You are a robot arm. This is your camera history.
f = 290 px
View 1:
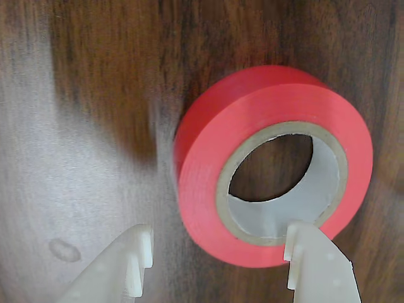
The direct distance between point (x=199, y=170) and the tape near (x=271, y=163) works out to 5.4 centimeters.
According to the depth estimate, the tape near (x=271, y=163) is 14.7 centimeters from the camera.
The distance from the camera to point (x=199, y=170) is 10.9 centimeters.
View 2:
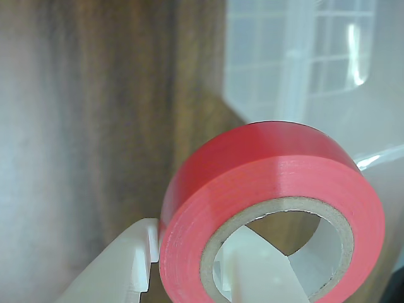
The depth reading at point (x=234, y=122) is 20.2 centimeters.
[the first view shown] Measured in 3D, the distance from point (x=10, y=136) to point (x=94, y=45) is 6.5 centimeters.
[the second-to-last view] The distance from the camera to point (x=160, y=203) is 15.0 centimeters.
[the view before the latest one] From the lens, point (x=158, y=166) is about 14.1 centimeters away.
